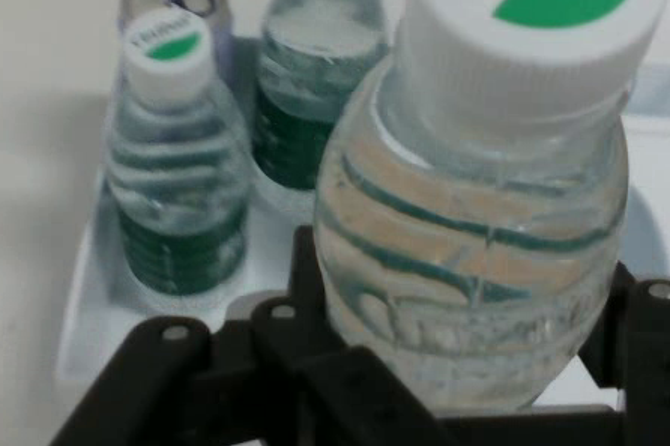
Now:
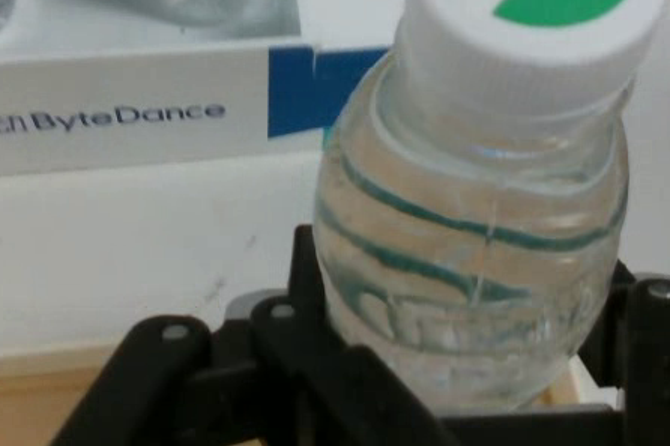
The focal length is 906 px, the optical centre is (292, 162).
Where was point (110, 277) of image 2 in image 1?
out of view
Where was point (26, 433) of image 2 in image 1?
out of view
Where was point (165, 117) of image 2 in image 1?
hidden
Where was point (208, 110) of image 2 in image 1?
hidden
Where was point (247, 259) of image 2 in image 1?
out of view
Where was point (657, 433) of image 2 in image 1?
on the gripper
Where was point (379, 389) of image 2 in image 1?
on the gripper
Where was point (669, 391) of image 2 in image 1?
on the gripper
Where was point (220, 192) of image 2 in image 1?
out of view
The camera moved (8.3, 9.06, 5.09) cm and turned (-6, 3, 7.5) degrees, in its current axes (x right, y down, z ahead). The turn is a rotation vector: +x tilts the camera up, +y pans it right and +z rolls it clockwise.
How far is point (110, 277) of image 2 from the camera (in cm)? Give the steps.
Match in image 1: out of view, so can't triangulate
Estimated depth ≈ 36.4 cm
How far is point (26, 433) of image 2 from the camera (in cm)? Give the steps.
Match in image 1: out of view, so can't triangulate
Estimated depth ≈ 32.4 cm
